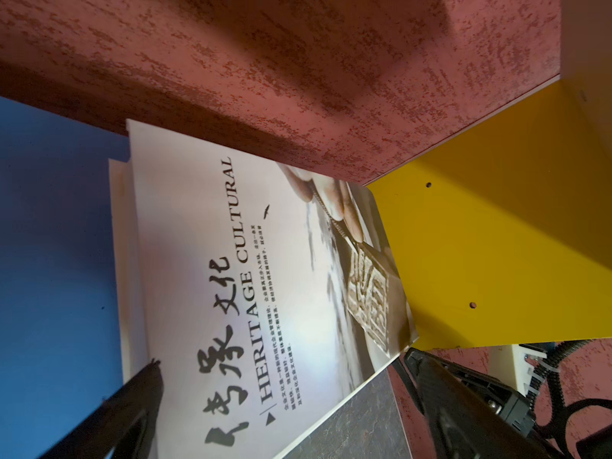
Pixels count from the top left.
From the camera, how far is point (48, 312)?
About 12.9 cm.
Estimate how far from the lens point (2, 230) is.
About 12.6 cm from the camera.
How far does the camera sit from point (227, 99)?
It's roughly 30.7 cm from the lens.
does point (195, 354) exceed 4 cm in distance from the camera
Yes
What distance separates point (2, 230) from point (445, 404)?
I get 21.3 cm.
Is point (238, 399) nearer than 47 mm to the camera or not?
No
